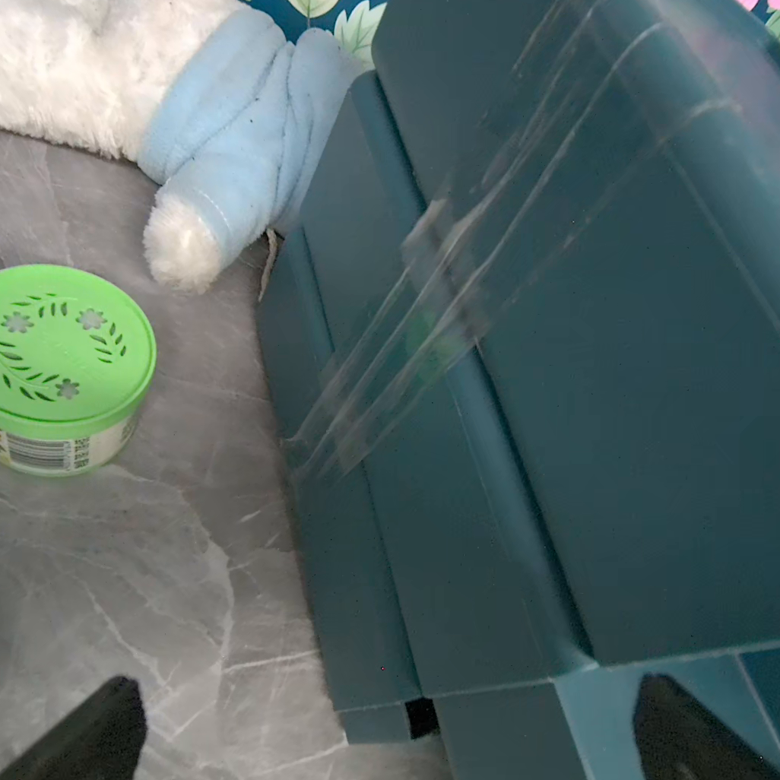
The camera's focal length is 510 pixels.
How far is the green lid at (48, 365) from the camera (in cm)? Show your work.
Real size ≈ 6.9 cm
Opposite edges: (48, 264), (48, 438)
Size in the image = 438 - 264 = 174 px
Depth = focal length · real size / size in the image = 510 · 6.9 / 174 = 20.2 cm
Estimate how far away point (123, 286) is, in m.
0.273
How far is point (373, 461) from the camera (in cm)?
19.1
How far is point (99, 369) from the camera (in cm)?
19.7
